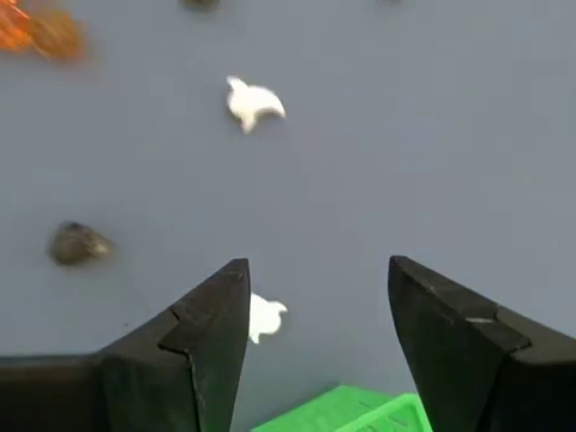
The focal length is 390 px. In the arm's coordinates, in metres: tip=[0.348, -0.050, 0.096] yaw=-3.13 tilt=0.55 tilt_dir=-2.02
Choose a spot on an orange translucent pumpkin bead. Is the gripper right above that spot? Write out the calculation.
Orange translucent pumpkin bead: at (3, 22)
Going straight down, the gripper lands at: (250, 275)
Offset right in the picture ≈ -0.119 m
Offset up in the picture ≈ 0.116 m
Picture right, in the arm's axes = (cos(yaw), sin(yaw)) = (cos(-3.13), sin(-3.13)) = (-1.000, -0.012)
Picture up, in the arm's axes = (-sin(yaw), cos(yaw)) = (0.012, -1.000)
Move = offset right * picture right + offset up * picture up = -0.119 * (-1.000, -0.012) + 0.116 * (0.012, -1.000) = (0.120, -0.115) m
New position = tip + move = (0.348, -0.050) + (0.120, -0.115) = (0.468, -0.165) m
Length of the move = sqrt(0.120^2 + (-0.115)^2) = 0.166 m
Lined up (within 0.02 m)? 0.166 >= 0.02, so no
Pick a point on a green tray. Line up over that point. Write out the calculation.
Green tray: at (360, 412)
Going straight down, the gripper lands at: (250, 275)
Offset right in the picture ≈ 0.045 m
Offset up in the picture ≈ -0.062 m
Picture right, in the arm's axes = (cos(yaw), sin(yaw)) = (cos(-3.13), sin(-3.13)) = (-1.000, -0.012)
Picture up, in the arm's axes = (-sin(yaw), cos(yaw)) = (0.012, -1.000)
Move = offset right * picture right + offset up * picture up = 0.045 * (-1.000, -0.012) + (-0.062) * (0.012, -1.000) = (-0.046, 0.061) m
New position = tip + move = (0.348, -0.050) + (-0.046, 0.061) = (0.302, 0.011) m
Length of the move = sqrt((-0.046)^2 + 0.061^2) = 0.076 m
Lined up to begin with (within 0.02 m)? 0.076 >= 0.02, so no
